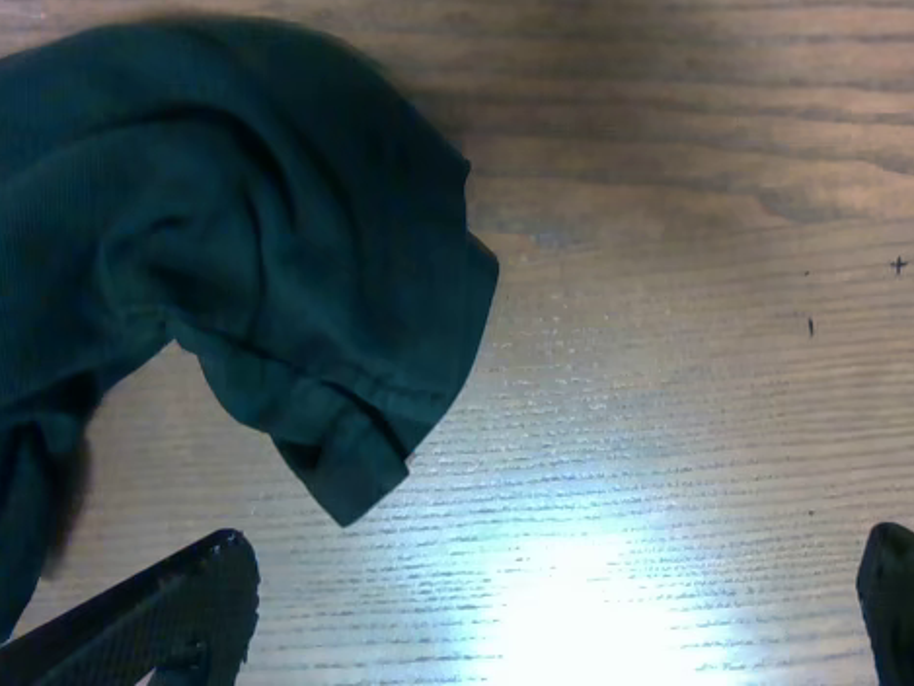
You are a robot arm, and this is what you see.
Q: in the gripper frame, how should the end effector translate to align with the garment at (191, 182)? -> Shift 9.9 cm to the left and 3.3 cm up.
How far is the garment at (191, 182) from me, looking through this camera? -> The camera is 17.8 cm from the garment at (191, 182).
